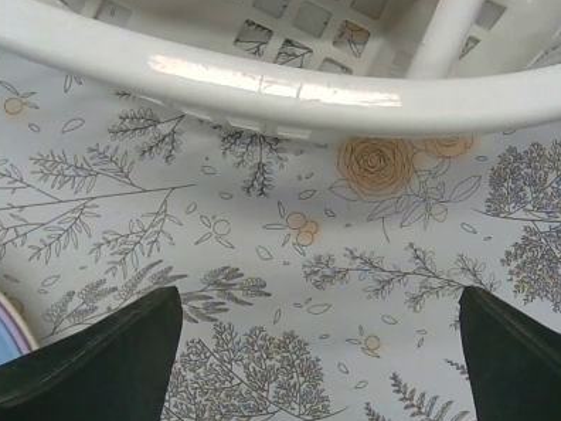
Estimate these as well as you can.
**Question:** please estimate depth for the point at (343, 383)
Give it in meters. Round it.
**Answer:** 0.27 m

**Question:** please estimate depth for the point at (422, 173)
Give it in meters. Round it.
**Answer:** 0.28 m

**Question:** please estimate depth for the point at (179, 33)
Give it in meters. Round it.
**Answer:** 0.28 m

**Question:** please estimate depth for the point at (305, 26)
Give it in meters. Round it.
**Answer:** 0.28 m

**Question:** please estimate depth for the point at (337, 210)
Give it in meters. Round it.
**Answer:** 0.28 m

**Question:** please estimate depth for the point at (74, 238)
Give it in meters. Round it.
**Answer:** 0.28 m

